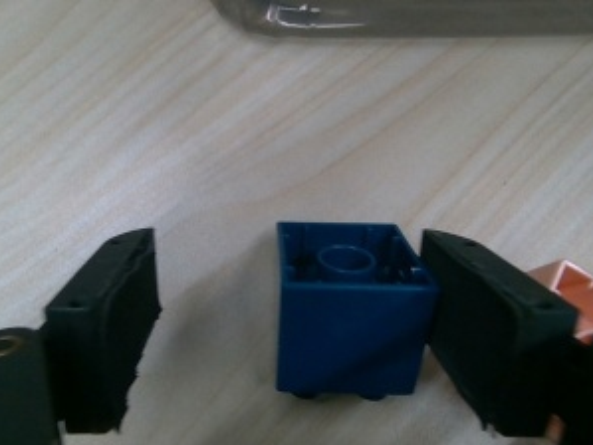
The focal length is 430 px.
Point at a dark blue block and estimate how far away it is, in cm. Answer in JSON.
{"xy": [359, 287], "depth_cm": 7.9}
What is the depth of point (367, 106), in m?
0.133
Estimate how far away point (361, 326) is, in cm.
8.1
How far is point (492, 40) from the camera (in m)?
0.138
